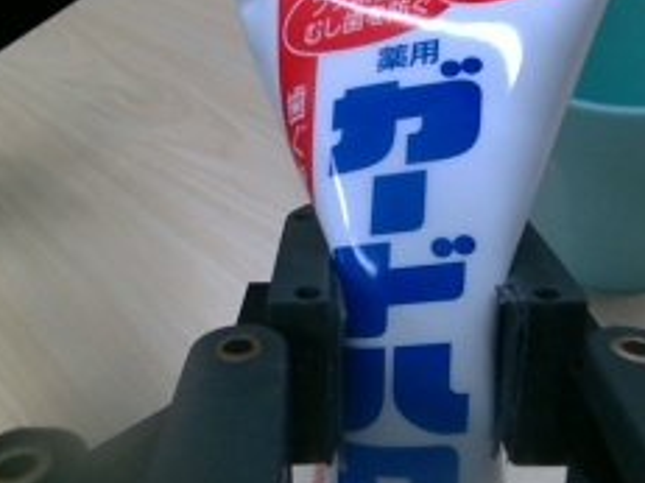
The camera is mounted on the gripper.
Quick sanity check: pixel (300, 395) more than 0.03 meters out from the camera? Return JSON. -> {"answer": true}
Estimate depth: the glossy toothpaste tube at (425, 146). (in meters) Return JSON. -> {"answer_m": 0.076}
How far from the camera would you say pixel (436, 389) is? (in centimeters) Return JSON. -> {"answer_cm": 8.2}
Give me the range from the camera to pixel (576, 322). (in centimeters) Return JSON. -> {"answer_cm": 7.4}
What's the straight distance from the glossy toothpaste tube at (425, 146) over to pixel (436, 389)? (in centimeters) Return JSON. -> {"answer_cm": 3.3}
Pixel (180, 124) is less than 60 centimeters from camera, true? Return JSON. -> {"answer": true}
